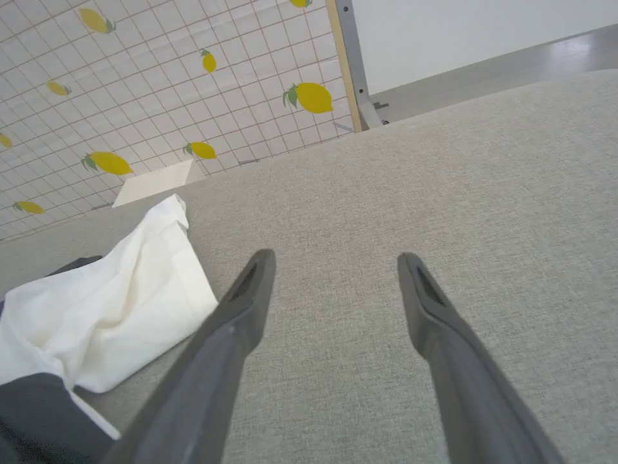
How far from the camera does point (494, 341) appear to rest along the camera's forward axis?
17.1cm

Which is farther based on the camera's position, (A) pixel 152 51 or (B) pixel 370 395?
(A) pixel 152 51

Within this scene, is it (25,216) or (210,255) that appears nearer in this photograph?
(210,255)

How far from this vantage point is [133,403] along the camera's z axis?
203 millimetres

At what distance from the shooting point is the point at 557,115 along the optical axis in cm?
28.2

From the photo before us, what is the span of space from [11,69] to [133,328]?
84.1cm

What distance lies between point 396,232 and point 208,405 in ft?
0.637

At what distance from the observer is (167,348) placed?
8.74 inches

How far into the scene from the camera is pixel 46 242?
397mm

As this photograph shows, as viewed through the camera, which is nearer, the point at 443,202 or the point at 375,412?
the point at 375,412

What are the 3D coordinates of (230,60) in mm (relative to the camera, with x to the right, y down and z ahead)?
(-177, -386, 719)

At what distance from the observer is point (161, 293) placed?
235mm

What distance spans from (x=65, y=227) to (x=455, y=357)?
19.18 inches

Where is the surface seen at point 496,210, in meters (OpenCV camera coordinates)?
(0.138, -0.016, 0.226)

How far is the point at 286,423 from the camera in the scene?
17.1cm

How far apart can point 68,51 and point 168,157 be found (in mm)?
307

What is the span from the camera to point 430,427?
6.11 inches

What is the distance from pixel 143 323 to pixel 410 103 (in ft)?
3.312

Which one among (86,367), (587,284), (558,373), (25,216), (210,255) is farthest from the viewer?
(25,216)

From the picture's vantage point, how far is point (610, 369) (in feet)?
0.486

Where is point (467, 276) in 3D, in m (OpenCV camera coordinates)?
(0.102, 0.029, 0.198)

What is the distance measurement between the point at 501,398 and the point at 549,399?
0.129 metres

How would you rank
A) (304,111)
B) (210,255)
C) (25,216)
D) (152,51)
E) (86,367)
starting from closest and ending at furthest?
(86,367) < (210,255) < (152,51) < (304,111) < (25,216)
